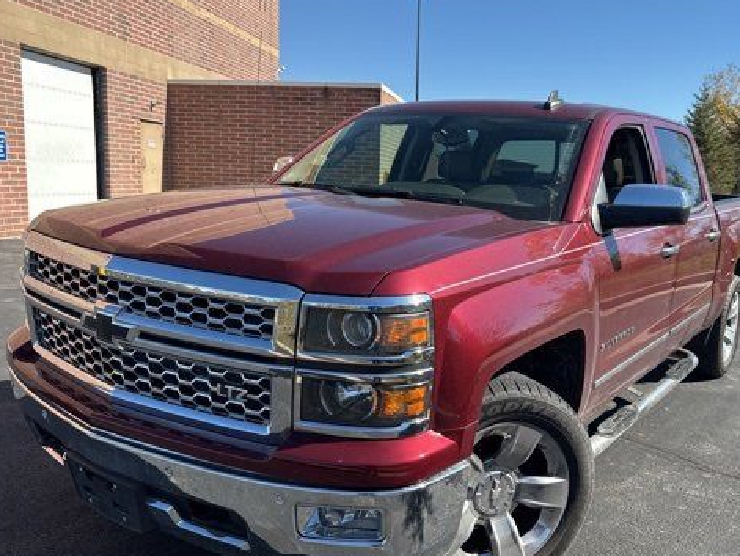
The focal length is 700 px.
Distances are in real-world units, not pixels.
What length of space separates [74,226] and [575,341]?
1995 millimetres

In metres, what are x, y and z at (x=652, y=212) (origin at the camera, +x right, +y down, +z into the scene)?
(1.20, -0.28, 2.88)

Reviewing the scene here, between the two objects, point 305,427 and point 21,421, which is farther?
point 21,421

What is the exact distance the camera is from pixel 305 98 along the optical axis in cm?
1402

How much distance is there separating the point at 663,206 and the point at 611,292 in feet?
1.46

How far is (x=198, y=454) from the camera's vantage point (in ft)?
6.87

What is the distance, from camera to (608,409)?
449 cm

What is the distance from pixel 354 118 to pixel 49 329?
7.34ft

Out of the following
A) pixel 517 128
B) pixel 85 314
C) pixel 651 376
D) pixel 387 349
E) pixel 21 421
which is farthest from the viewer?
pixel 651 376

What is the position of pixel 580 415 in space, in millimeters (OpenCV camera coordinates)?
(925, 604, 3000)

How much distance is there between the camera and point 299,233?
231 centimetres

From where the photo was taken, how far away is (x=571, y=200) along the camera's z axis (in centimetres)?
299

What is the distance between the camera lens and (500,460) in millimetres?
2550

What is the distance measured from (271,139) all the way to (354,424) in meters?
12.9

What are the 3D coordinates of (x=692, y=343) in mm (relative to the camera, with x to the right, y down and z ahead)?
(2647, 535, 5559)

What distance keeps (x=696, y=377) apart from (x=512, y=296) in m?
4.11

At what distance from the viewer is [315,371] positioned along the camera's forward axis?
1979mm

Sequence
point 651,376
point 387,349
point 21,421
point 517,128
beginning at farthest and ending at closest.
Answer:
point 651,376 → point 21,421 → point 517,128 → point 387,349

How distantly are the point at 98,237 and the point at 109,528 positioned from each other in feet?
4.73

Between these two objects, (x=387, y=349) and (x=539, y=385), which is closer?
(x=387, y=349)

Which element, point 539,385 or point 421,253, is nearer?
point 421,253

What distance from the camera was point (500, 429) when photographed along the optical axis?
246 cm

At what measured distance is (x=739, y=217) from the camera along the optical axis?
17.5 feet
